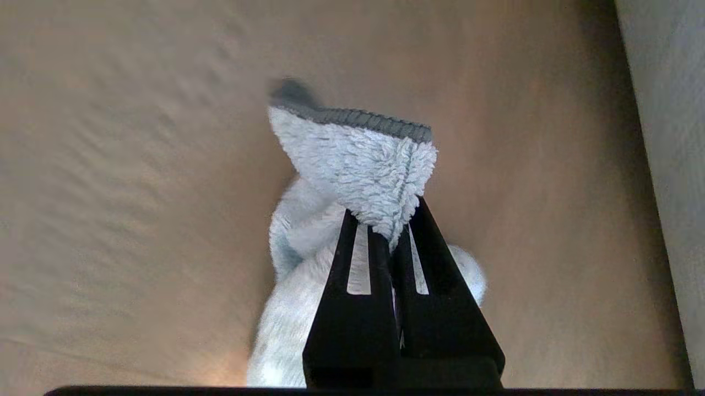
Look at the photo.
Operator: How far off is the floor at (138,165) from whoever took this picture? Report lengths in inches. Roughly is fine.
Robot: Approx. 8 in.
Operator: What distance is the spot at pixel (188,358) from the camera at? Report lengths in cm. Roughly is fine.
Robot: Approx. 23 cm.
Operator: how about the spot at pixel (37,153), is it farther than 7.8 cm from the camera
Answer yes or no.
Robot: Yes.
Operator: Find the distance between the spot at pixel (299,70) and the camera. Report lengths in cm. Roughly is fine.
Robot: Approx. 22 cm.
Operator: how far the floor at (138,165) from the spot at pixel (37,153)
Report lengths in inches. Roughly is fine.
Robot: Approx. 2 in.
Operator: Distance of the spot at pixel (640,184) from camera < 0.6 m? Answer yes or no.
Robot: Yes.
